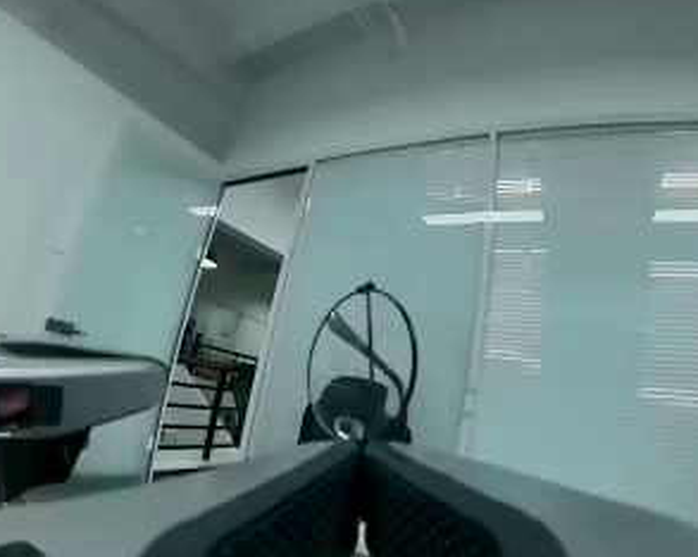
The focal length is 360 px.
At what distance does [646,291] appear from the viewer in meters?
1.099

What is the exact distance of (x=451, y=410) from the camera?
4.451 feet

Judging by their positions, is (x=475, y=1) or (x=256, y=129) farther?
(x=256, y=129)

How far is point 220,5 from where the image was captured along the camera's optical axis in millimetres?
2352

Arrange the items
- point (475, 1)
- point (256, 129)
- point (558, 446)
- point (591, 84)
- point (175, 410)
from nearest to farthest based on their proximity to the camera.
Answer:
point (558, 446)
point (591, 84)
point (475, 1)
point (256, 129)
point (175, 410)

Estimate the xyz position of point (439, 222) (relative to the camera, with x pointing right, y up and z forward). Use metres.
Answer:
(0.427, 0.267, 1.654)

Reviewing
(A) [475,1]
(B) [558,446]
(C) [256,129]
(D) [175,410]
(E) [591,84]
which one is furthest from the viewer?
(D) [175,410]

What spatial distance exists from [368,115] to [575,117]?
3.998ft

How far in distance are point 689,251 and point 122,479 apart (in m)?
3.419

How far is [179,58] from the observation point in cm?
251.4

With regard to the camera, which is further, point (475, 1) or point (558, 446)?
point (475, 1)

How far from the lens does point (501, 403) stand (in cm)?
127.0

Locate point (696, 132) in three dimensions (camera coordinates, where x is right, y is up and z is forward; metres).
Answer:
(1.545, 0.663, 1.118)

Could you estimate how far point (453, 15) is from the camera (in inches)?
81.54

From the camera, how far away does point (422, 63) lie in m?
2.059

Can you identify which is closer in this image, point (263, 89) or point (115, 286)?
point (115, 286)

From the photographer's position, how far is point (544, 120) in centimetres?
151.3

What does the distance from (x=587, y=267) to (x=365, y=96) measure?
5.667 feet

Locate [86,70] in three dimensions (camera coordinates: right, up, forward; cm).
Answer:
(-176.9, 135.8, 193.6)

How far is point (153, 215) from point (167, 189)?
0.220m

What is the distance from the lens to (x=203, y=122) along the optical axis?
9.020ft

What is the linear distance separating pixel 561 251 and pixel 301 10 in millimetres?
2364

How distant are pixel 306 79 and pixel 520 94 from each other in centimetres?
169.8
